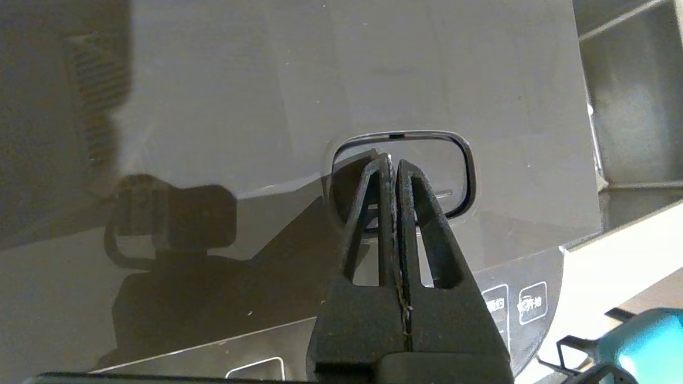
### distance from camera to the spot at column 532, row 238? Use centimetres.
18.8

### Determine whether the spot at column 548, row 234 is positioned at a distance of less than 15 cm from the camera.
No.

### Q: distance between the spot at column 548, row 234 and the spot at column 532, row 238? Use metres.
0.011

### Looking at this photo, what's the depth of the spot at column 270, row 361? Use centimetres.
13.2

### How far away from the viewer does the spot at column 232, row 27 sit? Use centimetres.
12.3

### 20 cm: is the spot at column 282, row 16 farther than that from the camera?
No.

